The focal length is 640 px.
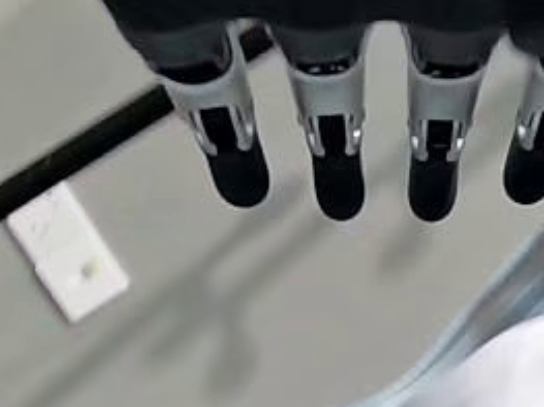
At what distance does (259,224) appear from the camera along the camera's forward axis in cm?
74.9

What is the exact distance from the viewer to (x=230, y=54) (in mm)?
130

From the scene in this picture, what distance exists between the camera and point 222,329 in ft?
2.439

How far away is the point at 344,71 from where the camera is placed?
5.91 inches

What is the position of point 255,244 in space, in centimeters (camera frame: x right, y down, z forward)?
(-1.8, 4.6, 74.7)

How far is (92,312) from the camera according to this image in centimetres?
78.1

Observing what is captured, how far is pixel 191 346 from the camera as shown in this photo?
750 millimetres

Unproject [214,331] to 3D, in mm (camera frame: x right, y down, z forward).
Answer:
(-66, 142, 745)

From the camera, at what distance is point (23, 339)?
0.798 m

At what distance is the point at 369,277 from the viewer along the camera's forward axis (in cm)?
71.2

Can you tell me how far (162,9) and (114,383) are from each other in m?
0.733

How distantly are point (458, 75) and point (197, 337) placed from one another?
640mm

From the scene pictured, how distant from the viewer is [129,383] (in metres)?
0.762

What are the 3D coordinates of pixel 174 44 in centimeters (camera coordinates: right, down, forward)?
(-1.4, -2.3, 11.6)
